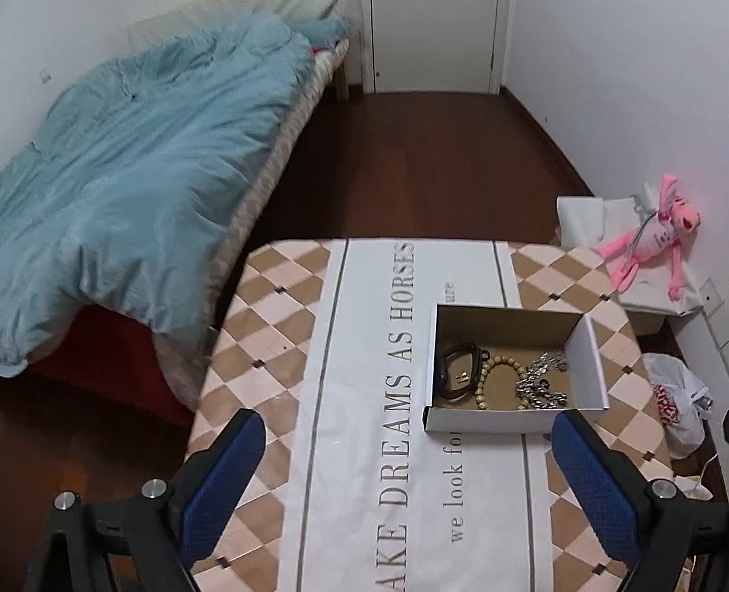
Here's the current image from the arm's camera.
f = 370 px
extra depth of pixel (535, 125) over pixel (477, 250) (mm): 1151
extra depth of pixel (666, 180) over pixel (715, 224) (mm): 121
extra depth of pixel (639, 253) over pixel (187, 362) (mm): 271
direct distance pixel (535, 125)–pixel (187, 362) (mm): 1957
distance from pixel (477, 250) to pixel (445, 247) (mm): 48
pixel (715, 224)–pixel (666, 180) distance (mm): 188
